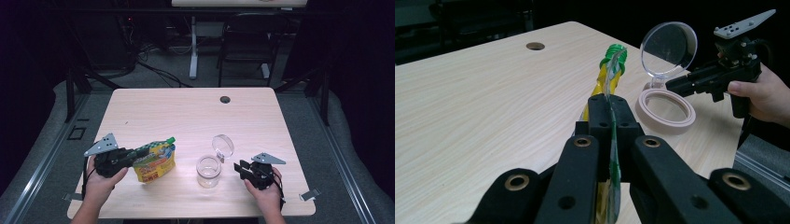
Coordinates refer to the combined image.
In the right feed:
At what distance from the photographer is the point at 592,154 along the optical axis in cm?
6.9

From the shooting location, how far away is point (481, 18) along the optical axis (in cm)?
113.5

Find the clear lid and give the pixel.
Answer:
(669, 44)

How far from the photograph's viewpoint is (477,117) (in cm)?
33.1

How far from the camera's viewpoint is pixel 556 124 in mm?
347

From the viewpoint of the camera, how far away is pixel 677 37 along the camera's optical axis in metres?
0.279

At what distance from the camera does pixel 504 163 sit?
0.911 ft

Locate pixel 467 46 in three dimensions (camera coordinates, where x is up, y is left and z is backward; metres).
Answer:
(0.361, 0.696, -1.115)

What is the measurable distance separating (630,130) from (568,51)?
1.651ft

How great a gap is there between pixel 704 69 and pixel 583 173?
1.248 feet

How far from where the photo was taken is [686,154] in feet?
1.120

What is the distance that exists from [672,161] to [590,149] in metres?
0.028

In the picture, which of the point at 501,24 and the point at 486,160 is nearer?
the point at 486,160

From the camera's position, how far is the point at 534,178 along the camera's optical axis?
6.1 cm

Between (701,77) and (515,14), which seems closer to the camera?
(701,77)

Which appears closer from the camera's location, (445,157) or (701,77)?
(445,157)

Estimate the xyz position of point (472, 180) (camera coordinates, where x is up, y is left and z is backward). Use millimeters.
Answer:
(-86, 152, -254)

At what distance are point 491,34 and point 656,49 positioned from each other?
3.862 ft
